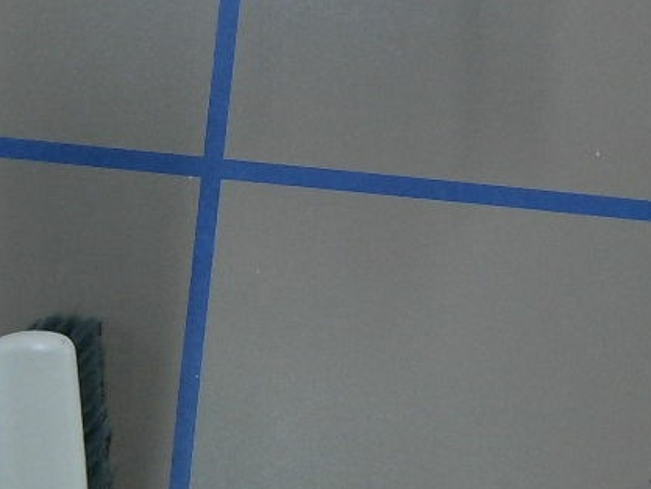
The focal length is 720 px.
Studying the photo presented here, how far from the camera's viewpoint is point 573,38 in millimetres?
360

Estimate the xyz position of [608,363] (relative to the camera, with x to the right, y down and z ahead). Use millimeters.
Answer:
(139, 58, 363)

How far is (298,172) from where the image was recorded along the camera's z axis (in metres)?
0.355

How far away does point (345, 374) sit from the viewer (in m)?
0.358

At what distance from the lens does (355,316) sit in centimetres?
35.7

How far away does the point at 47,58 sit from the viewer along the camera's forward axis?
34.8 cm

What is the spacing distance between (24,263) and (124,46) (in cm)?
11.8

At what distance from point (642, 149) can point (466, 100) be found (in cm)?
9.0

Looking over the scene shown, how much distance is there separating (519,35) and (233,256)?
0.177 metres

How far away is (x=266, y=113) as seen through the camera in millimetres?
354

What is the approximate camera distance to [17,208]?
34.9 cm

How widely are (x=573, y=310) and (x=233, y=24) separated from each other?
0.218 m

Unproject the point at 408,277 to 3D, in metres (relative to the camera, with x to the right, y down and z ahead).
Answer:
(0.041, 0.016, 0.358)

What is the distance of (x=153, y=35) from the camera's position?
1.151ft

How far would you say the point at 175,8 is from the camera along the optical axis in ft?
1.151

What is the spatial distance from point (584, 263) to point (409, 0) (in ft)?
0.507

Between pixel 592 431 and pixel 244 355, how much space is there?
0.577 feet

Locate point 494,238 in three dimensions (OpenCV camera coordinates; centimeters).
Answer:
(8.3, -0.3, 36.0)
